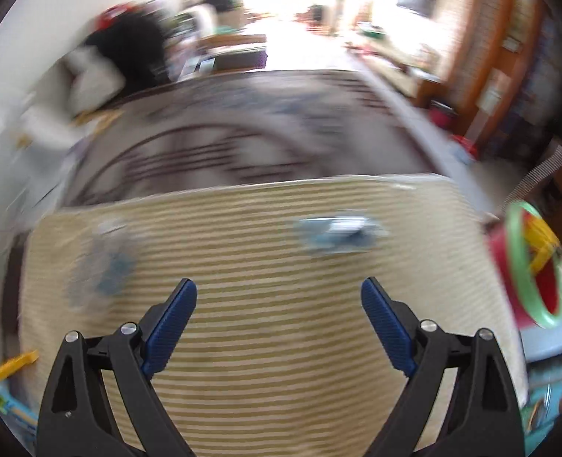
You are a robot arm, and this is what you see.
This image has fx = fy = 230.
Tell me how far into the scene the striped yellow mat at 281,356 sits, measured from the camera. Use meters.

0.187 m

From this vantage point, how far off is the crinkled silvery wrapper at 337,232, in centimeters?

21.5 cm

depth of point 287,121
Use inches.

14.1 in

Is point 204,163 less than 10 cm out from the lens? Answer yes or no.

no

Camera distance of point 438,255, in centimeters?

24.2 cm

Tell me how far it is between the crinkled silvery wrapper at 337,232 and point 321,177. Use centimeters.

10.9 cm

